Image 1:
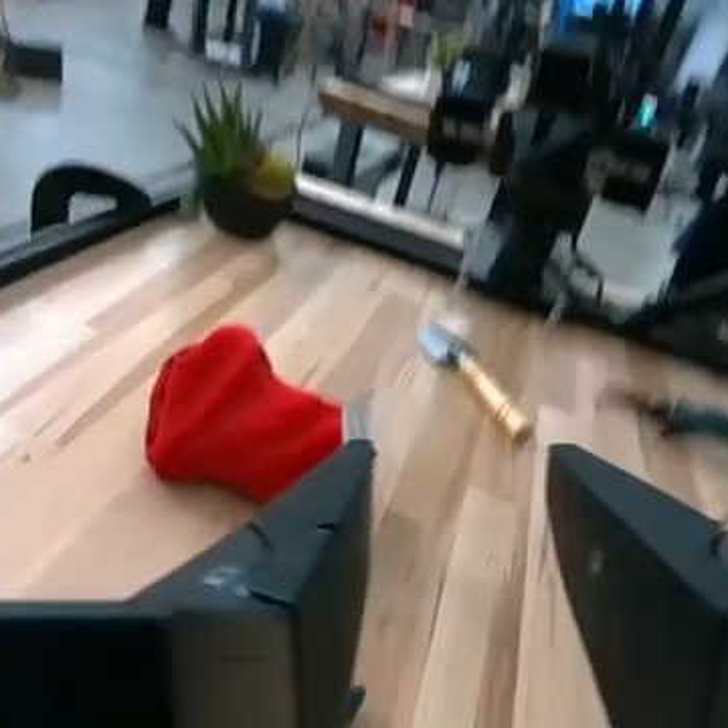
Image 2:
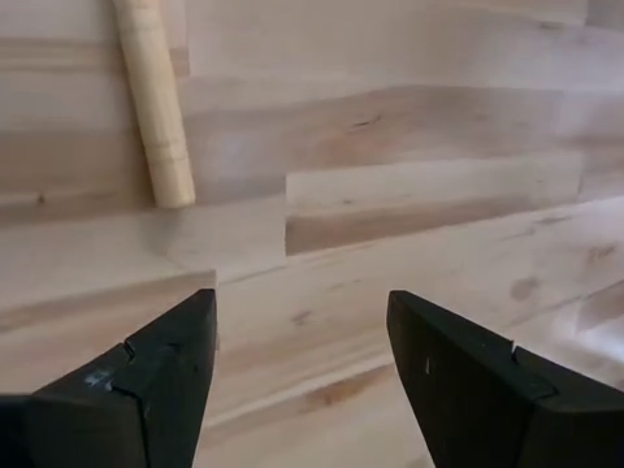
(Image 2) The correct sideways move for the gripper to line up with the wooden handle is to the left.
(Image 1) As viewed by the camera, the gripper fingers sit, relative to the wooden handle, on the left.
